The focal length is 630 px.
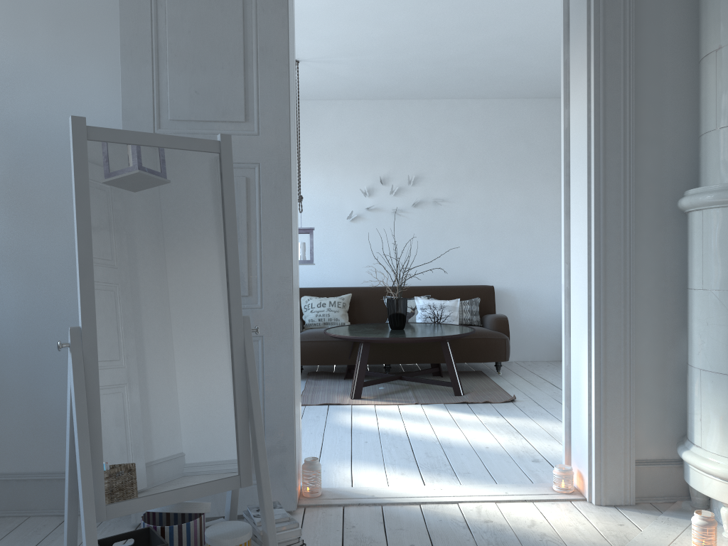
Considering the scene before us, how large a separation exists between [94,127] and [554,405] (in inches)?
152

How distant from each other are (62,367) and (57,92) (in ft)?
3.87

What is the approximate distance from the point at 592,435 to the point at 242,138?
197 centimetres

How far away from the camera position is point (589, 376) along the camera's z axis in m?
2.77

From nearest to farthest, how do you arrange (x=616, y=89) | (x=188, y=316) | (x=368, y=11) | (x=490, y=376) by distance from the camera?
1. (x=188, y=316)
2. (x=616, y=89)
3. (x=368, y=11)
4. (x=490, y=376)

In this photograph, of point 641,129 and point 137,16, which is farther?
point 641,129

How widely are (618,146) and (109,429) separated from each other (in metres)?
2.26

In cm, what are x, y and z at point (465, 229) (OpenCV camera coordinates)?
(108, -59, 673)

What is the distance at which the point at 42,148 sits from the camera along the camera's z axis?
2.70 meters

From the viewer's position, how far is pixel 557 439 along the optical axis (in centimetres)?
380

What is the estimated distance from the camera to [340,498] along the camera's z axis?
283 cm

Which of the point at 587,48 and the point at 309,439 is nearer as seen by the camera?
the point at 587,48

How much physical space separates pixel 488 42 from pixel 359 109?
1972 mm

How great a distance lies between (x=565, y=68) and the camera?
2993 mm

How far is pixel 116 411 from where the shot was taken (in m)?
1.80

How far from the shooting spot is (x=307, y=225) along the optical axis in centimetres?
669

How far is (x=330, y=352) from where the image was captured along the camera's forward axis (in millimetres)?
5747

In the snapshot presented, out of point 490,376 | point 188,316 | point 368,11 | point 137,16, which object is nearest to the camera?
point 188,316

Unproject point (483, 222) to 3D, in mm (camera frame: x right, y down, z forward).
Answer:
(1280, -667, 6734)

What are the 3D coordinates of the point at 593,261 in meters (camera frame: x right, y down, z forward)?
(0.99, -0.10, 2.72)

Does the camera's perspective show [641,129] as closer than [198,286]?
No

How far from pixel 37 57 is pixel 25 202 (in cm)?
62

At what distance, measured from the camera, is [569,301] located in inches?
119
